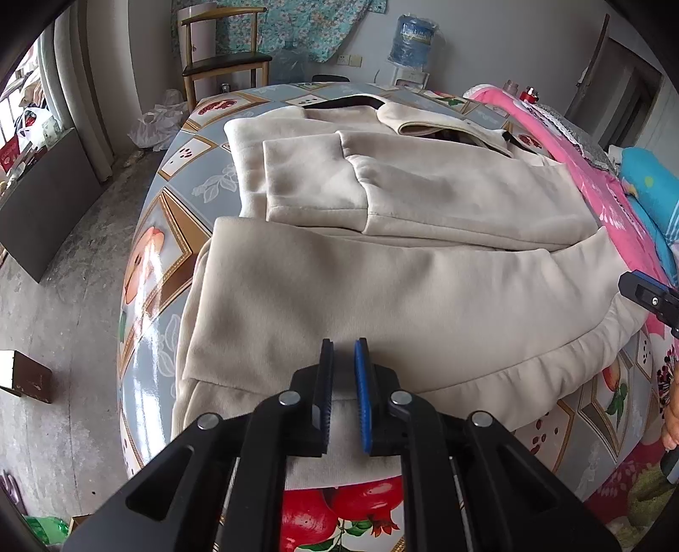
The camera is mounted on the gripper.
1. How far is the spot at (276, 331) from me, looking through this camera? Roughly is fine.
118 millimetres
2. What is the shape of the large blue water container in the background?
The water container is roughly cylindrical.
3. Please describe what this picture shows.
A beige garment lies folded on a table with a fruit-patterned covering, with black gripper jaws in the foreground and a room containing a chair and a large water bottle in the background.
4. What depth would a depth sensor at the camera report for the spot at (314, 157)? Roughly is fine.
191 millimetres
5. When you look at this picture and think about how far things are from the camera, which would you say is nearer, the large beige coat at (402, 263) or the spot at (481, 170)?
the large beige coat at (402, 263)
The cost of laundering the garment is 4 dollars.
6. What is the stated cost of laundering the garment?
4 dollars
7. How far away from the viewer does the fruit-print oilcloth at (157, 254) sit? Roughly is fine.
157 millimetres
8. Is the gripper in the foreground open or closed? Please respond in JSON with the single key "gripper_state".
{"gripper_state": "open"}
